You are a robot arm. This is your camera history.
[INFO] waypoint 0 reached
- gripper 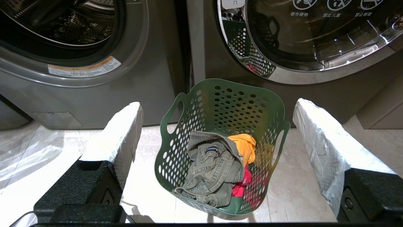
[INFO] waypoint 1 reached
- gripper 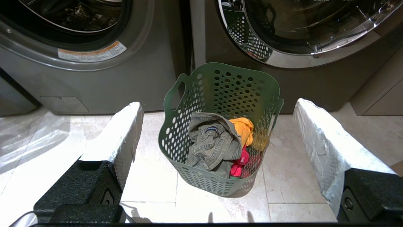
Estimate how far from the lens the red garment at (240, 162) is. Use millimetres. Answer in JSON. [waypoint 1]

{"estimate_mm": 736}

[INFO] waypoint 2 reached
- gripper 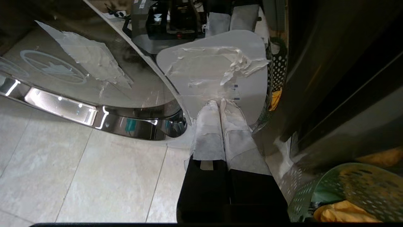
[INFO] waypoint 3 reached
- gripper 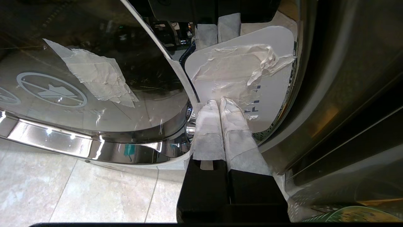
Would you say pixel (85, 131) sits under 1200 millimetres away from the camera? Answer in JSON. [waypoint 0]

{"estimate": true}

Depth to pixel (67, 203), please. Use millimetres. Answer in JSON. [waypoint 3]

{"estimate_mm": 708}

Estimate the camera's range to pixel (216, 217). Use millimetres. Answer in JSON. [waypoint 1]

{"estimate_mm": 713}

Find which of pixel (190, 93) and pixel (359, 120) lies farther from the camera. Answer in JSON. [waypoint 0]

{"estimate": "pixel (359, 120)"}

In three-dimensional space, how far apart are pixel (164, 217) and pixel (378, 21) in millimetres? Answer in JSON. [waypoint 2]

{"estimate_mm": 709}

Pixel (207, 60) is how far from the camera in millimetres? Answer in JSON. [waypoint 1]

{"estimate_mm": 720}

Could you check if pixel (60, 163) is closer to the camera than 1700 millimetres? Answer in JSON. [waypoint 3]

{"estimate": true}

